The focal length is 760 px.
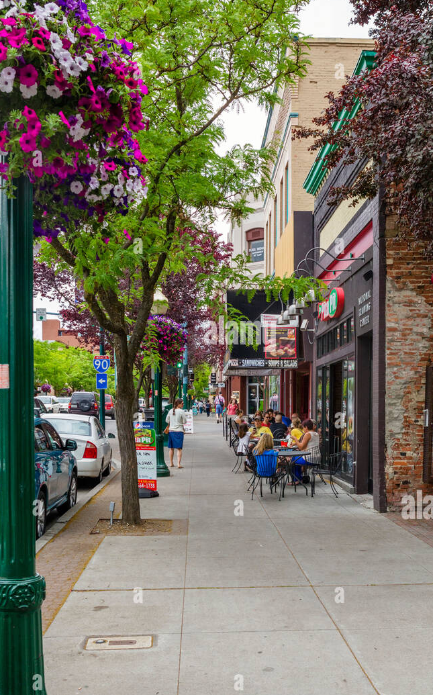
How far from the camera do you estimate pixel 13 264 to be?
145 inches

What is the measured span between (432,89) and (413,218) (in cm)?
179

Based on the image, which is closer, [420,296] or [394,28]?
[394,28]

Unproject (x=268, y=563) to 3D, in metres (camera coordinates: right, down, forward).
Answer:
(0.58, 2.38, 8.27)

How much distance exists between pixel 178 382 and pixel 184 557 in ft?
99.7

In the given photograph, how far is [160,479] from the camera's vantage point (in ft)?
54.8

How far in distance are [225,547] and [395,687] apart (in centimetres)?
455

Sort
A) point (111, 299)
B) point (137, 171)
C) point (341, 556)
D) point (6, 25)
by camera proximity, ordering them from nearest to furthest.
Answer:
point (6, 25)
point (137, 171)
point (341, 556)
point (111, 299)

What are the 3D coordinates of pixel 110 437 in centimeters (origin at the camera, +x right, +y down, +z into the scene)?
(-421, 358, 3016)

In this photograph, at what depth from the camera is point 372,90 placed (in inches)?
363

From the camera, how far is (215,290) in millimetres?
10707

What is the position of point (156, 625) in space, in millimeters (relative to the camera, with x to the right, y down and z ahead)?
(-494, 2273, 6154)

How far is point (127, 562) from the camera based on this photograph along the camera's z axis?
8457mm

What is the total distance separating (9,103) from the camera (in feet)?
11.4

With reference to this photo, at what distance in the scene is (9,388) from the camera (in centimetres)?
363

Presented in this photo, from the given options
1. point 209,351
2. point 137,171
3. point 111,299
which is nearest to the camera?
point 137,171

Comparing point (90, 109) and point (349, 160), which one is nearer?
point (90, 109)

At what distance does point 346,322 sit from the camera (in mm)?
15543

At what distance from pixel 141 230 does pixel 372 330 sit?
4.95 metres

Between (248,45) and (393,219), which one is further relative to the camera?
(393,219)

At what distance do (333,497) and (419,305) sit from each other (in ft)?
13.2

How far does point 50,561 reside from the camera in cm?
862

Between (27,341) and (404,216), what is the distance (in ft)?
25.4
